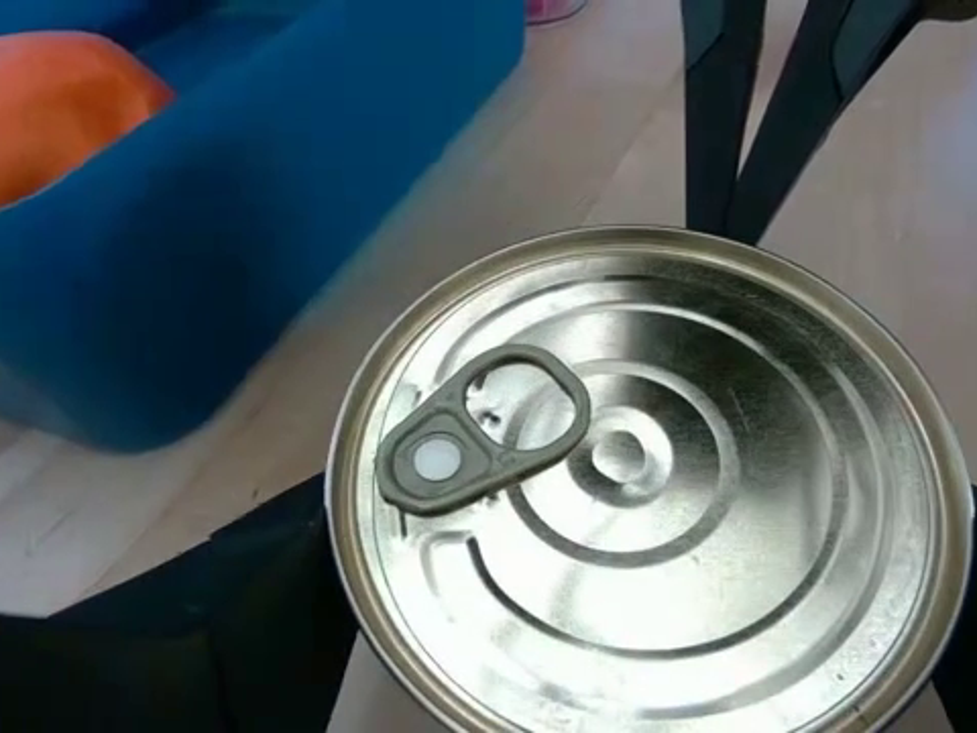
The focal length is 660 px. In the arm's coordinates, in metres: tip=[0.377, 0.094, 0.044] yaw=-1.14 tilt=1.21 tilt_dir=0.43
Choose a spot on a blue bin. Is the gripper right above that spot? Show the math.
Blue bin: at (194, 224)
Going straight down, the gripper lands at: (607, 488)
Offset right in the image: about -0.086 m
Offset up in the image: about 0.056 m
Image right, in the arm's axes = (cos(yaw), sin(yaw)) = (cos(-1.14), sin(-1.14)) = (0.418, -0.909)
Image up, in the arm's axes = (-sin(yaw), cos(yaw)) = (0.909, 0.418)
Move = offset right * image right + offset up * image up = -0.086 * (0.418, -0.909) + 0.056 * (0.909, 0.418) = (0.015, 0.102) m
Goal = tip + move = (0.377, 0.094) + (0.015, 0.102) = (0.392, 0.196) m
Length of the move = sqrt(0.015^2 + 0.102^2) = 0.103 m
Lined up (within 0.02 m)? 0.103 >= 0.02, so no
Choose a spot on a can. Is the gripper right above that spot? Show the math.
Can: at (642, 489)
Going straight down, the gripper lands at: (607, 488)
Offset right in the image: about 0.002 m
Offset up in the image: about -0.017 m
Image right, in the arm's axes = (cos(yaw), sin(yaw)) = (cos(-1.14), sin(-1.14)) = (0.418, -0.909)
Image up, in the arm's axes = (-sin(yaw), cos(yaw)) = (0.909, 0.418)
Move = offset right * image right + offset up * image up = 0.002 * (0.418, -0.909) + (-0.017) * (0.909, 0.418) = (-0.015, -0.009) m
Goal = tip + move = (0.377, 0.094) + (-0.015, -0.009) = (0.362, 0.085) m
Length of the move = sqrt((-0.015)^2 + (-0.009)^2) = 0.017 m
Lined up (within 0.02 m)? 0.017 < 0.02, so yes
